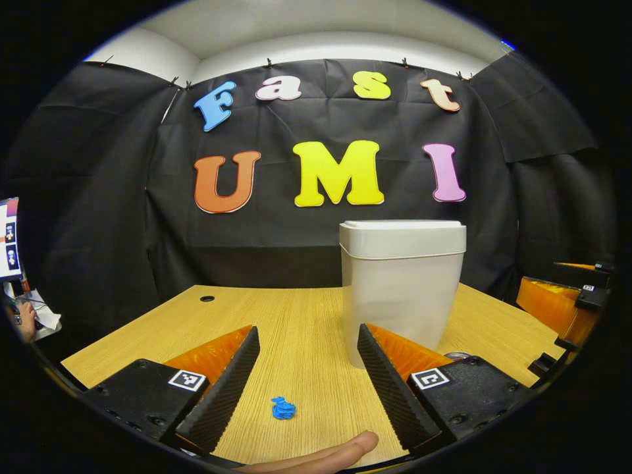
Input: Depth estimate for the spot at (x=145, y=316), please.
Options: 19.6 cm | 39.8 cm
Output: 39.8 cm
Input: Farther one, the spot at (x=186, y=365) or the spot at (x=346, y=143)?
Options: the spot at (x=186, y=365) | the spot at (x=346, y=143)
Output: the spot at (x=346, y=143)
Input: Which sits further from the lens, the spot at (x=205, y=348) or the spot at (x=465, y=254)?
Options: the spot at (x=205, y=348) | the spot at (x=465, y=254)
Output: the spot at (x=465, y=254)
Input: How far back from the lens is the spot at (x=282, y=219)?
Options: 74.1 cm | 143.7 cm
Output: 74.1 cm
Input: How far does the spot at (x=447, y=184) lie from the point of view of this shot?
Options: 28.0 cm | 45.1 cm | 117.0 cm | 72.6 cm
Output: 72.6 cm
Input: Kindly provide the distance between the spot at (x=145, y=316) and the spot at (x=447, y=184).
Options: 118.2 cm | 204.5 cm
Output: 118.2 cm
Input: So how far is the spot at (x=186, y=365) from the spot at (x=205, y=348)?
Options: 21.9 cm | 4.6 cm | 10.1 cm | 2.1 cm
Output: 2.1 cm
